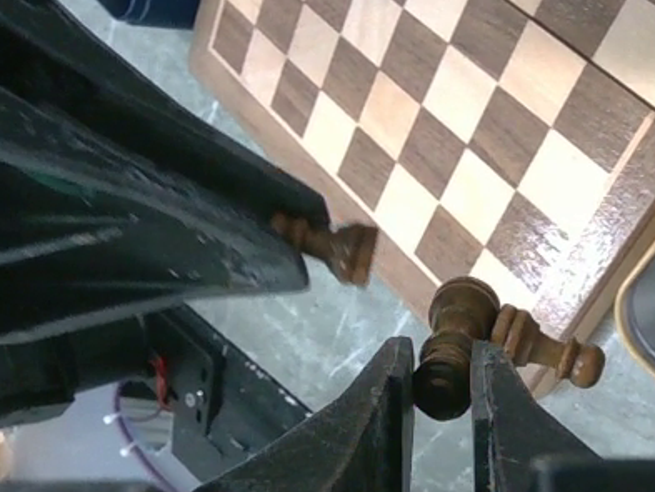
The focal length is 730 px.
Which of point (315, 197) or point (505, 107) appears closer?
point (315, 197)

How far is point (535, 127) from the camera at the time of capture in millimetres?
272

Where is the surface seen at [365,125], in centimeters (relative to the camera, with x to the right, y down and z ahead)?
(1.9, -5.6, 34.6)

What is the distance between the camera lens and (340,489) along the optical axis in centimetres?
7.3

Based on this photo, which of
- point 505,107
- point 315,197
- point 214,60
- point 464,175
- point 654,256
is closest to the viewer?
point 315,197

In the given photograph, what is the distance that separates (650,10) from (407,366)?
17.3 cm

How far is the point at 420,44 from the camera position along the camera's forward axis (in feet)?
1.024

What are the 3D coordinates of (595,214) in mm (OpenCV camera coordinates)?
(100, -12, 257)

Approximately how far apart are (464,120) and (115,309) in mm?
171

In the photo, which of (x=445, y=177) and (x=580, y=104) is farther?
(x=445, y=177)

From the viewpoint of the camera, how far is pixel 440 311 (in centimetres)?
16.6

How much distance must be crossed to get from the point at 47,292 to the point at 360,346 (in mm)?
245

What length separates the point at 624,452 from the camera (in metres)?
0.288

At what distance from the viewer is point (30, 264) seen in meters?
0.184

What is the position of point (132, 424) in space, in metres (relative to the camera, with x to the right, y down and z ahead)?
(-0.156, 0.148, 0.637)

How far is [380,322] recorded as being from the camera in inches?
15.55

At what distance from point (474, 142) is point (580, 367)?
0.156m

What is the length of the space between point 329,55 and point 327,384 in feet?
0.631

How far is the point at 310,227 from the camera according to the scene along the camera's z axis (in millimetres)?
173

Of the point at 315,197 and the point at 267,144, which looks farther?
the point at 267,144

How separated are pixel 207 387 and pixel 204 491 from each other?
1.515ft

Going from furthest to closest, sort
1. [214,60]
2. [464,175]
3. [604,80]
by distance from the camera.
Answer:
[214,60] → [464,175] → [604,80]

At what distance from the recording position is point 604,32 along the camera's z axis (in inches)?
9.63
